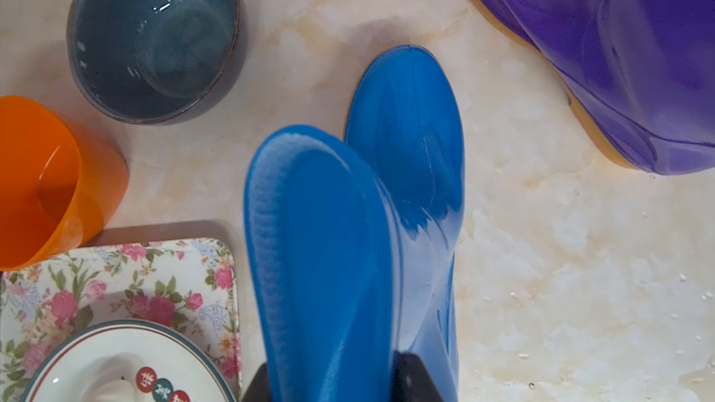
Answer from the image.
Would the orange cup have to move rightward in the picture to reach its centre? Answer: yes
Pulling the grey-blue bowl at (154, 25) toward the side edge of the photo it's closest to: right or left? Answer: left
